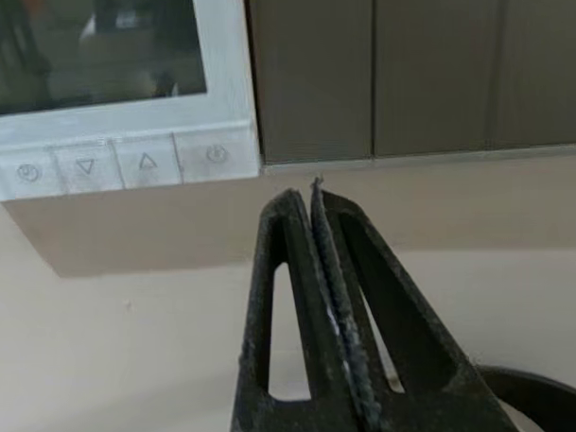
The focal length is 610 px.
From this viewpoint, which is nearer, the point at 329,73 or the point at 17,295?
the point at 329,73

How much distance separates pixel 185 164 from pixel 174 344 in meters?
0.09

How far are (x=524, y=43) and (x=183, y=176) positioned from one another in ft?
0.28

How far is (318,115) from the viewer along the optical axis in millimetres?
150

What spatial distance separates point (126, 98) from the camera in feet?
0.47

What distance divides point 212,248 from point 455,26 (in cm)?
9.6

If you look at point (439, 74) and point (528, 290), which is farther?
point (528, 290)

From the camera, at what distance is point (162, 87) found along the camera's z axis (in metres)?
0.14

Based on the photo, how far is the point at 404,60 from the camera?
144mm

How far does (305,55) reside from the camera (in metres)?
0.14

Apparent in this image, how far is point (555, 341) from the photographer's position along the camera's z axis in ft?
0.74

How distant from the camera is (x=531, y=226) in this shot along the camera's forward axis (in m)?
0.20

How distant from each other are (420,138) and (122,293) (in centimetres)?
11.1

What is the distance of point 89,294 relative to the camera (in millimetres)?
202

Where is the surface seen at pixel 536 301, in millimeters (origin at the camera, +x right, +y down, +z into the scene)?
(84, 29, 215)

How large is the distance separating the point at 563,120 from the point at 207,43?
0.09 m

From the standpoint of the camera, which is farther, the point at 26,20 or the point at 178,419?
the point at 178,419

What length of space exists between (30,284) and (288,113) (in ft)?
0.36

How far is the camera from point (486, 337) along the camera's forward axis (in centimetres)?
22.4

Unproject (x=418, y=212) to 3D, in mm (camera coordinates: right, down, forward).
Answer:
(39, -1, 190)

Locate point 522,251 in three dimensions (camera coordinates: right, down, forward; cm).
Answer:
(7.4, 1.2, 20.2)
